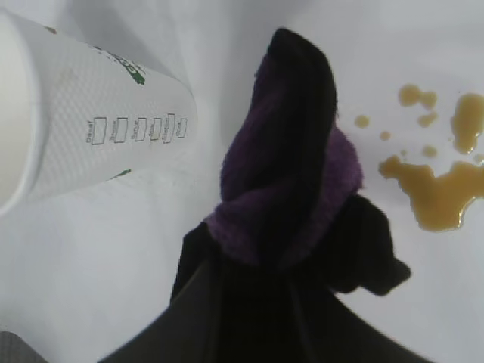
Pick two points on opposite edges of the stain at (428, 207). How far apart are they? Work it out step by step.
Physical span ≈ 2.9 cm
Edges: (427, 230), (432, 170)
Apparent span = √((432 - 427)² + (230 - 170)²) = 60 px
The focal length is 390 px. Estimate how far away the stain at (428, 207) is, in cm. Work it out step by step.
Depth = focal length · physical span / apparent span = 390 · 2.9 / 60 = 18.9 cm
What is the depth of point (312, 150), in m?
0.116
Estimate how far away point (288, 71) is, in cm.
12.5
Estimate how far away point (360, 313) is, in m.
0.204
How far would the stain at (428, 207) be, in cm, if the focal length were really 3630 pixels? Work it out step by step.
Depth = focal length · physical span / apparent span = 3630 · 2.9 / 60 = 175.4 cm
